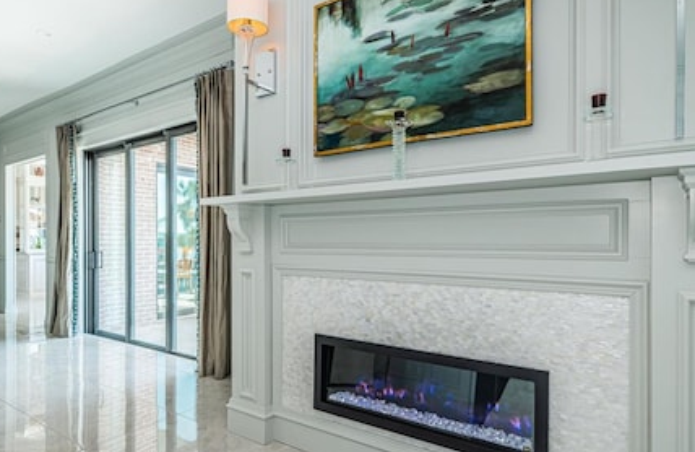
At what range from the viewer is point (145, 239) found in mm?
4986

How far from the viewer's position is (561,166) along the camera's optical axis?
1.64m

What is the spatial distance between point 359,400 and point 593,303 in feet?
3.69

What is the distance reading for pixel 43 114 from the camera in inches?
239

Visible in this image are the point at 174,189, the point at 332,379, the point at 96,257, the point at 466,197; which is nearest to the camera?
the point at 466,197

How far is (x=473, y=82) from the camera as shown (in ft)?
6.50

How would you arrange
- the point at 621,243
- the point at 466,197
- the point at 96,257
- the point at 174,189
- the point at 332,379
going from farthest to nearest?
the point at 96,257 → the point at 174,189 → the point at 332,379 → the point at 466,197 → the point at 621,243

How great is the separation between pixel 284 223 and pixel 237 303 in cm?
57

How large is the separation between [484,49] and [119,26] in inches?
130

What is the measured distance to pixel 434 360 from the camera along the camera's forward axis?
203 cm

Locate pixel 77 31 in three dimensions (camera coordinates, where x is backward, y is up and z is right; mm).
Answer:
(-3999, 1635, -2298)

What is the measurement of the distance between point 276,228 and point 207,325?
5.77ft

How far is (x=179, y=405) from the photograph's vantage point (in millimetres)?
3133

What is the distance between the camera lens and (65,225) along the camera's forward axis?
210 inches

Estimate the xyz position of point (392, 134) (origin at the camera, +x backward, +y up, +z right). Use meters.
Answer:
(-2.18, 0.40, 0.19)

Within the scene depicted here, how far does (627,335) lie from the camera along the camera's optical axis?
5.50ft

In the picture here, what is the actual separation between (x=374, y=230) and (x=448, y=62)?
2.56ft

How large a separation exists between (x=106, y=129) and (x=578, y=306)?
5.00m

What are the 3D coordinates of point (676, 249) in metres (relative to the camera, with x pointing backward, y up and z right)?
(-1.57, -0.08, 1.02)

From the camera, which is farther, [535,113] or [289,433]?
[289,433]

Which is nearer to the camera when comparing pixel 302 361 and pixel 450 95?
pixel 450 95

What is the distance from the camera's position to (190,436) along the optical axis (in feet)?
8.61
